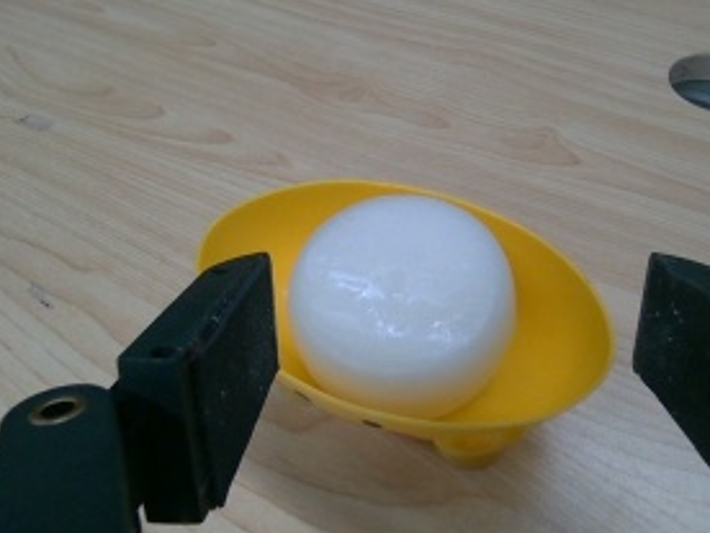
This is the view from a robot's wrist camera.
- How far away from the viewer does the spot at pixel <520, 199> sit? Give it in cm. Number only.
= 24.7
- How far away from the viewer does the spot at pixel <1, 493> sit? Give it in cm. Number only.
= 5.7
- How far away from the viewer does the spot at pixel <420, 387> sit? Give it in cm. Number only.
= 14.3
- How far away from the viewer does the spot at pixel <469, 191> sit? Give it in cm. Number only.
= 25.4
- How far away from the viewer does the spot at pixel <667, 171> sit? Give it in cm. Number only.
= 24.6
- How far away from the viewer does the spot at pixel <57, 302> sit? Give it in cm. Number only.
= 25.0
